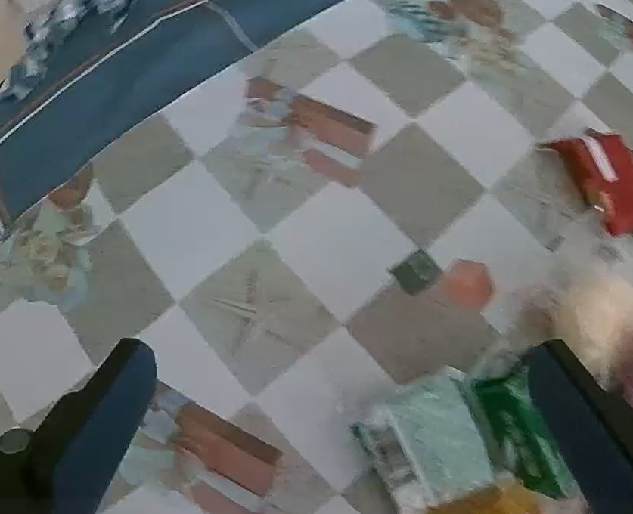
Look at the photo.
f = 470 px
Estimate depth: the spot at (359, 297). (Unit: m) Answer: 0.248 m
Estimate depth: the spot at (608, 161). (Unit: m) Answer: 0.250 m
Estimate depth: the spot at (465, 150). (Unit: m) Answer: 0.279 m
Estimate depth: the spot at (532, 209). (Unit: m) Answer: 0.267 m
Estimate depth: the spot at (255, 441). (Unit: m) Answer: 0.223 m
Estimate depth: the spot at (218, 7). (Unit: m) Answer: 0.318 m
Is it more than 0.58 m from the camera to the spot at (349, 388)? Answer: no
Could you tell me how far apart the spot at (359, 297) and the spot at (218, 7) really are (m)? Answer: 0.246 m
